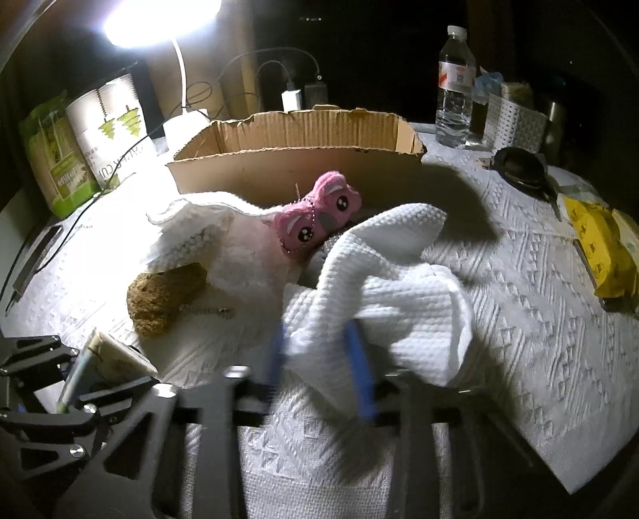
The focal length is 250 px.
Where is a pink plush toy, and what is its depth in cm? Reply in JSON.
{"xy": [304, 222], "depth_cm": 17.6}
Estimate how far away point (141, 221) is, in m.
0.267
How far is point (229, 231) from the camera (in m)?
0.167
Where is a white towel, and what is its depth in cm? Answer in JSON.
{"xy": [411, 307], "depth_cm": 12.9}
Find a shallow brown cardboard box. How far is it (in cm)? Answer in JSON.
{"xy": [258, 157], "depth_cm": 20.0}
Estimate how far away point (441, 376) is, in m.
0.110
